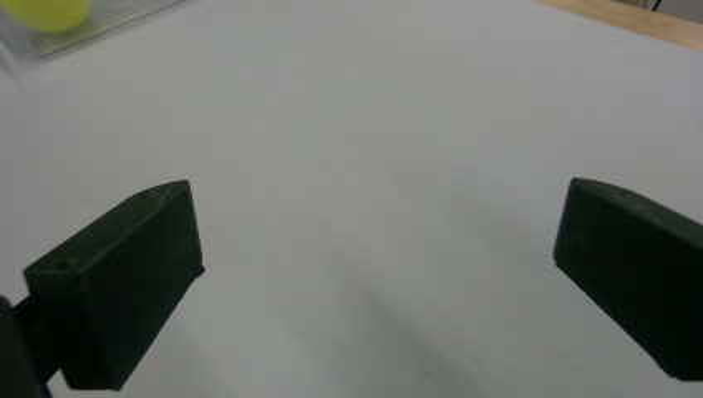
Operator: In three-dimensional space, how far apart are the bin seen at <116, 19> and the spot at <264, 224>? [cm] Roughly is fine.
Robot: Approximately 29 centimeters
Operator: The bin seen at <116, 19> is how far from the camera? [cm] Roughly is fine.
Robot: Approximately 34 centimeters
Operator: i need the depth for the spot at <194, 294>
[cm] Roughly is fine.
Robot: Approximately 17 centimeters
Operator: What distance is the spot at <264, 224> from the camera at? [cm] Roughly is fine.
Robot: Approximately 19 centimeters
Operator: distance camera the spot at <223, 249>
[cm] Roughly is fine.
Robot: Approximately 19 centimeters
